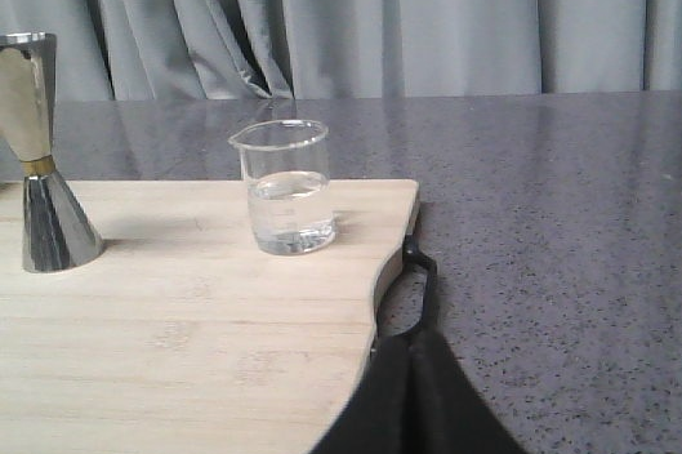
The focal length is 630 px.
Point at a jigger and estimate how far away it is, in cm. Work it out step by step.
Pixel: (61, 241)
Endpoints: (25, 34), (65, 268)
Size in the image = sqrt((65 - 25)^2 + (268 - 34)^2) = 237 px
True size: about 11.6 cm
Distance = focal length * true size / size in the image = 630 * 11.6 / 237 = 30.8 cm
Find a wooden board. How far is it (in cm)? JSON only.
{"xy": [175, 370], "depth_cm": 24.2}
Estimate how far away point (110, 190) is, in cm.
44.0
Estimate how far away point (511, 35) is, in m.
0.705
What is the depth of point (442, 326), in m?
0.295
